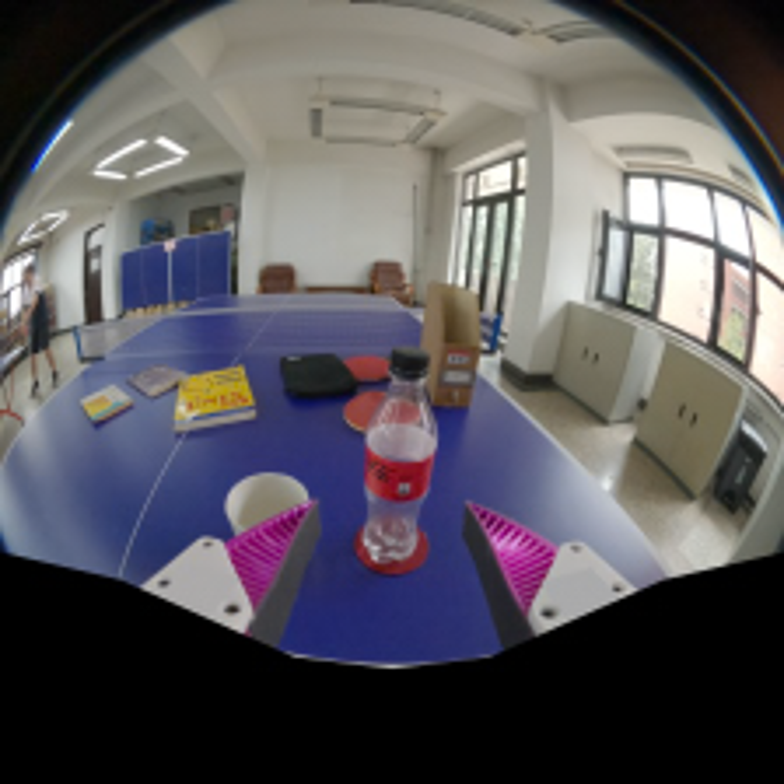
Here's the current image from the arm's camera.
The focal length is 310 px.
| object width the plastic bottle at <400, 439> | 5cm |
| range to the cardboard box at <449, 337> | 71cm |
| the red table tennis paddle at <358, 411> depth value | 63cm |
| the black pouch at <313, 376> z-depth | 75cm |
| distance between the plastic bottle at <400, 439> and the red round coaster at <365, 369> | 61cm |
